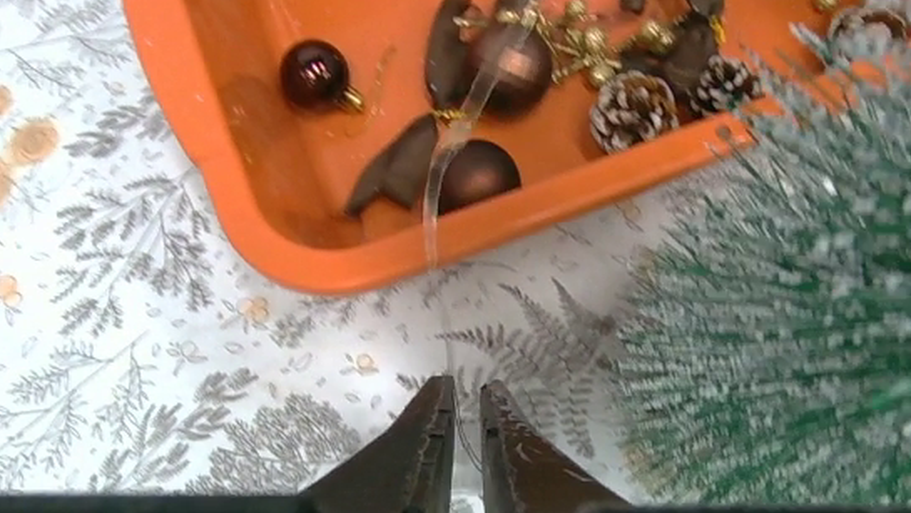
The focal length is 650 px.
Prompt: Could the gripper sweep through the whole left half of the photo and hit the dark red bauble at pixel (313,69)?
Response: yes

Prompt: If I'm facing the camera, should I look to my left or right of the small dark bauble at pixel (525,67) to find the dark red bauble at pixel (313,69)?
Response: right

